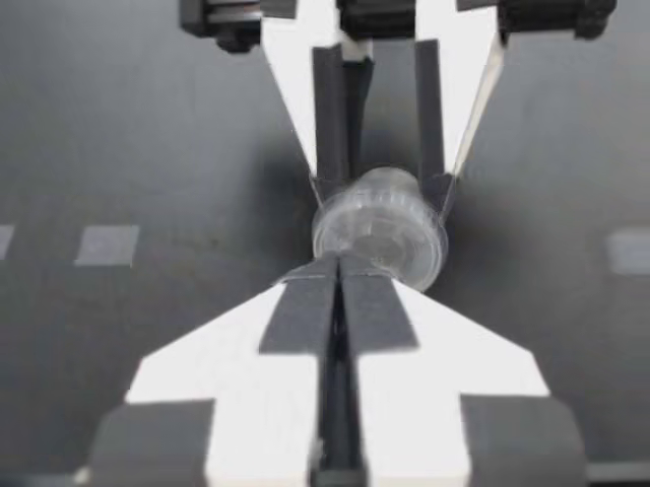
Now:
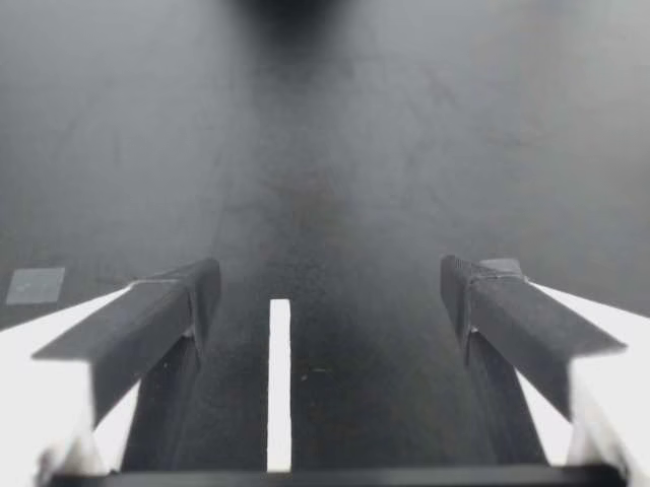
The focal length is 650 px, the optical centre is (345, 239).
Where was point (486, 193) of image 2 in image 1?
[617, 149]
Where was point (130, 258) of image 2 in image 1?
[210, 217]
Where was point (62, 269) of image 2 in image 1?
[136, 228]
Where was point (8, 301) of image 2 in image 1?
[78, 262]
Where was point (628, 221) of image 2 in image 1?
out of view
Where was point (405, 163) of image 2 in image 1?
[520, 112]
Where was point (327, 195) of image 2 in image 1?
hidden
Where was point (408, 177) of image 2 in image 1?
[524, 128]
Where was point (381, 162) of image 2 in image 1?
[492, 110]
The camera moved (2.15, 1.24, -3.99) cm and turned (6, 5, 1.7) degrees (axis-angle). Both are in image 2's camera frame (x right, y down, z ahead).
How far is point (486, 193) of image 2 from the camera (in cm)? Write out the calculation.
In image 1: (617, 149)
Lens distortion: small
Corrected for the turn = (617, 149) rotated by (-6, -5, -1.7) degrees = (549, 213)
Shift in x = 549 − 486 = 63 px
Pixels from centre = 549 − 345 = 204 px
Depth = (focal length × move right − pixels from centre × move ahead) ÷ shift = (650 × 2.15 − 204 × (-3.99)) ÷ 63 = (1397.5 − (-813.96)) ÷ 63 = 2211.46 ÷ 63 = 35.1 cm
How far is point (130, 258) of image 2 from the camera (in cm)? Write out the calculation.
In image 1: (210, 217)
Lens distortion: small
Corrected for the turn = (210, 217) rotated by (-6, -5, -1.7) degrees = (150, 290)
Shift in y = 290 − 258 = 32 px
Pixels from centre = 290 − 239 = 51 px
Depth = (focal length × move down − pixels from centre × move ahead) ÷ shift = (650 × 1.24 − 51 × (-3.99)) ÷ 32 = (806 − (-203.49)) ÷ 32 = 1009.49 ÷ 32 = 31.5 cm
